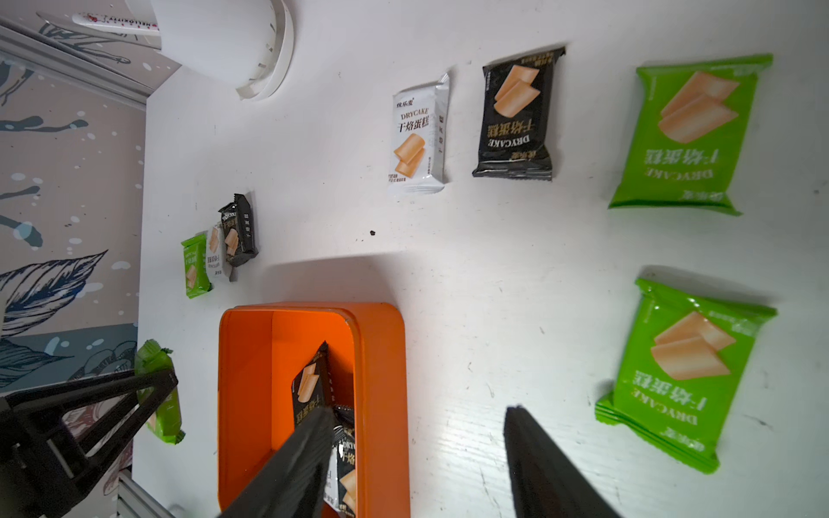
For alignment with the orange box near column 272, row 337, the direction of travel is left.
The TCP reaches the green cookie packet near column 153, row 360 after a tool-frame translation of 20.3 centimeters left, 7.9 centimeters down and 10.2 centimeters forward.
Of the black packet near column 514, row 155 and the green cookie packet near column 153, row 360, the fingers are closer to the black packet.
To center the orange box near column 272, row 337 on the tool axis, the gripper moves 16.8 centimeters left and 14.1 centimeters down.
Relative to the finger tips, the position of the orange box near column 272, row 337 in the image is higher.
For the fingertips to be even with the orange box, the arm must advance 19.8 centimeters.
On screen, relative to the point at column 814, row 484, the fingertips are higher.
